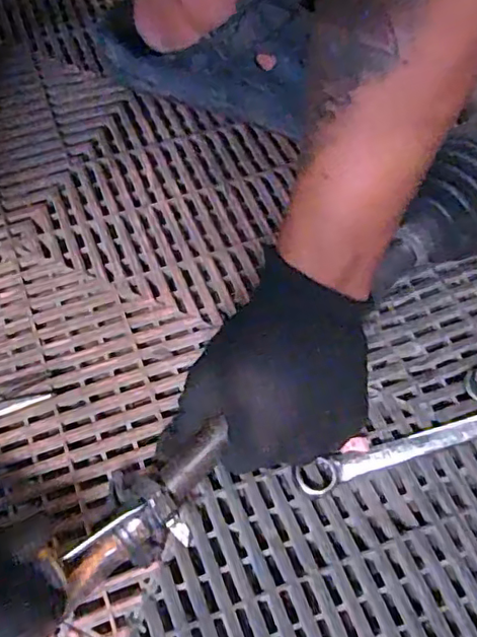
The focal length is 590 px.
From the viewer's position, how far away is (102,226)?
45.4 centimetres

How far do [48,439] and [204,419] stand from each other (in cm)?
10.6

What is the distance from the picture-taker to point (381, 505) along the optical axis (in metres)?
0.36

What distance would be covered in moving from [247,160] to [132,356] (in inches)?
7.97

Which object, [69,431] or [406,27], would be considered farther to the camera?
[69,431]

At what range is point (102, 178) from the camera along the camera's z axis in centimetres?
47.8

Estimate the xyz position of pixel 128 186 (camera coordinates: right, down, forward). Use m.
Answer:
(-0.090, -0.107, 0.475)

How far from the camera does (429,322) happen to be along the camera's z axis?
0.43 metres

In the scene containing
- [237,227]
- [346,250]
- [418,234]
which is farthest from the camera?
[237,227]

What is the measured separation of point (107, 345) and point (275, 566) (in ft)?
0.59

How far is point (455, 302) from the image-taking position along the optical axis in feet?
1.43

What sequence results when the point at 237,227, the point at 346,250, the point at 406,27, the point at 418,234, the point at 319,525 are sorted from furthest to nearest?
the point at 237,227
the point at 418,234
the point at 319,525
the point at 346,250
the point at 406,27

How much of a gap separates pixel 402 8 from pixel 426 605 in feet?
0.97

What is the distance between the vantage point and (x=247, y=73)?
0.46m

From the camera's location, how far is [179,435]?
34.1 cm

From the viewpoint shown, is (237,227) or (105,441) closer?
(105,441)

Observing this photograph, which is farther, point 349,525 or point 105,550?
point 349,525

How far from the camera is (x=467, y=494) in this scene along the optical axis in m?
0.36

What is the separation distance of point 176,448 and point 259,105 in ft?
0.96

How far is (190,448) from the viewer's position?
335mm

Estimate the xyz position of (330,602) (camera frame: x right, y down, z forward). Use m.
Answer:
(0.050, 0.156, 0.329)

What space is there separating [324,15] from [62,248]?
26.1cm

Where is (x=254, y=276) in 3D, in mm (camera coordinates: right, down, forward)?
(11, -31, 437)
